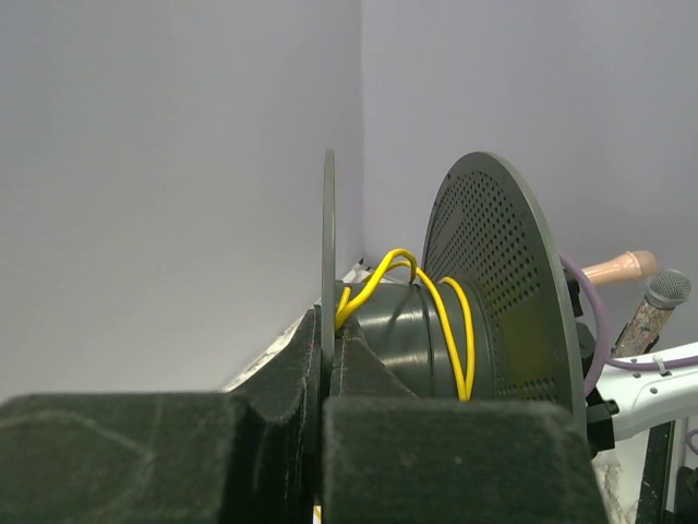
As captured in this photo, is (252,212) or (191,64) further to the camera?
(252,212)

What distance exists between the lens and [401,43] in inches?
31.44

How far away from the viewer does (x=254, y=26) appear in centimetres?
62.2

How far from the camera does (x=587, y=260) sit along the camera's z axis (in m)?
0.82

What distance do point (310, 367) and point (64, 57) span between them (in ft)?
1.67

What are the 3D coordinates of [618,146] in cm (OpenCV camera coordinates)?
(43.1, -19.4, 68.2)

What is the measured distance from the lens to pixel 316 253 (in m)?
0.98

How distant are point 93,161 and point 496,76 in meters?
0.64

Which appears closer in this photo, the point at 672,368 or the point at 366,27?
the point at 672,368

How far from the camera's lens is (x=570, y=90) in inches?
26.72

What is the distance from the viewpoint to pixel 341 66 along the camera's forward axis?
2.688 feet

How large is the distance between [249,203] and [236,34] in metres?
0.26

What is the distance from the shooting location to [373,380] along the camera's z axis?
0.09 m

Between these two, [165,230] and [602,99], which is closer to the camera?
[165,230]

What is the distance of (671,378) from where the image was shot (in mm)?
379

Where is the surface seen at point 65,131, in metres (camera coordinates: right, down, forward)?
(-0.315, -0.149, 0.465)

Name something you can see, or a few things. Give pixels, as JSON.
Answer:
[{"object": "yellow cable", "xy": [469, 336]}]

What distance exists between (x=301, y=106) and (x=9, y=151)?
458 millimetres
